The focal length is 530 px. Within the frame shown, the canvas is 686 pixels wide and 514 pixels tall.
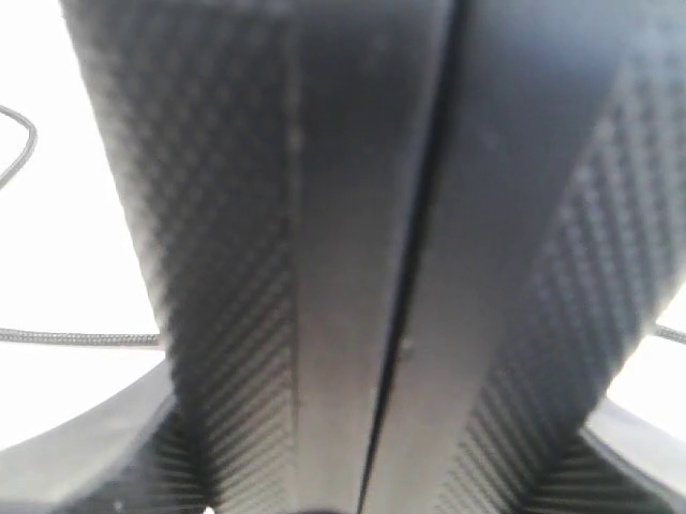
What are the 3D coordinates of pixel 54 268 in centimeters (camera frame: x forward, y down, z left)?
(30.7, 1.9, 16.6)

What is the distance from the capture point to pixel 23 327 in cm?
27.4

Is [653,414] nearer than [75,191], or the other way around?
[653,414]

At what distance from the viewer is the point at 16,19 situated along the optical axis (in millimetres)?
607

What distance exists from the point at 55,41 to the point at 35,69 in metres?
0.07

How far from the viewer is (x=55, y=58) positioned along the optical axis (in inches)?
21.00

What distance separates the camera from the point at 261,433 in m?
0.07

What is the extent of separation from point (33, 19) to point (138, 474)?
0.69 metres

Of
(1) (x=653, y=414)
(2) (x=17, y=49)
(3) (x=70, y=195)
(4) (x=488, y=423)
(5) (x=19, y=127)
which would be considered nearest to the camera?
(4) (x=488, y=423)

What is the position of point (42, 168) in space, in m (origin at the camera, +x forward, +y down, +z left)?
(0.382, -0.048, 0.215)

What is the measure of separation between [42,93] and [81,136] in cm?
9.4

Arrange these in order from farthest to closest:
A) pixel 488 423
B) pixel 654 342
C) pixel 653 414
pixel 654 342, pixel 653 414, pixel 488 423

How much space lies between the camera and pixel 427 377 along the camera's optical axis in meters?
0.07

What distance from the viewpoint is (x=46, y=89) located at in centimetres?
47.9

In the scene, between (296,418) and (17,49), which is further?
(17,49)

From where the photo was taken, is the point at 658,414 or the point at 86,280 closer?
the point at 658,414

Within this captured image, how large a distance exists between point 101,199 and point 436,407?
338mm

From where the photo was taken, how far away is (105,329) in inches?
10.86

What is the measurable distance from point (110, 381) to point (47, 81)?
0.36m

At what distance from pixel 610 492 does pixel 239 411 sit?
0.05m

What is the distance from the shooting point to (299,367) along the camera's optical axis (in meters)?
0.07

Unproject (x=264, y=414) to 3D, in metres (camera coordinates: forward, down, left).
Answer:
(0.077, 0.026, 0.011)

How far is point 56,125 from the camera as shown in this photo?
0.43 metres
